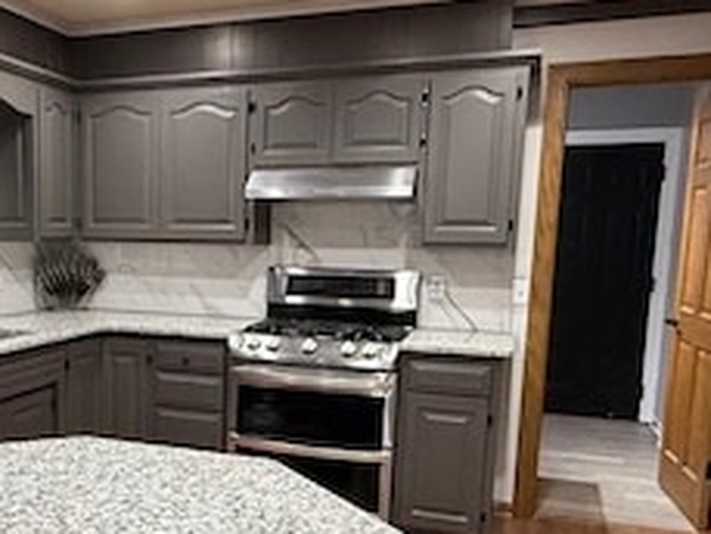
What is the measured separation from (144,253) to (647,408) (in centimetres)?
403

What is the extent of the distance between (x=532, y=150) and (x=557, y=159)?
0.12 metres

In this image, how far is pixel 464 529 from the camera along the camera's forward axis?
137 inches

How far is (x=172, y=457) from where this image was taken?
4.91 feet

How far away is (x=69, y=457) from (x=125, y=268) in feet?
9.97

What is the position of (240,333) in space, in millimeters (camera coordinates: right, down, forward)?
(-560, 320, 3640)

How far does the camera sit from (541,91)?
3996 mm

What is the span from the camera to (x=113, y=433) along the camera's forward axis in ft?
12.0

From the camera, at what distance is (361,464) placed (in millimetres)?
3492

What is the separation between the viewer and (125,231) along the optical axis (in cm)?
399

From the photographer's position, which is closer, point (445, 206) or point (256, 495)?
point (256, 495)

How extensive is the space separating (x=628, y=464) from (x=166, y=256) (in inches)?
122

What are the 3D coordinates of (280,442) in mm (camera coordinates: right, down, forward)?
(-358, 802, 3510)

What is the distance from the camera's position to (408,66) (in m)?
3.81

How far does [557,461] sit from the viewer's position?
517 cm

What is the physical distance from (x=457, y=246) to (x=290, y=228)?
0.86 metres

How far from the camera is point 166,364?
365cm

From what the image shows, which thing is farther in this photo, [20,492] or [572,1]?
[572,1]

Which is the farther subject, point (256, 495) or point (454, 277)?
point (454, 277)

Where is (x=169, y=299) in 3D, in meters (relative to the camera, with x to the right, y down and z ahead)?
(-1.07, 0.19, 4.33)

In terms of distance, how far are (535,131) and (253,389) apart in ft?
5.85
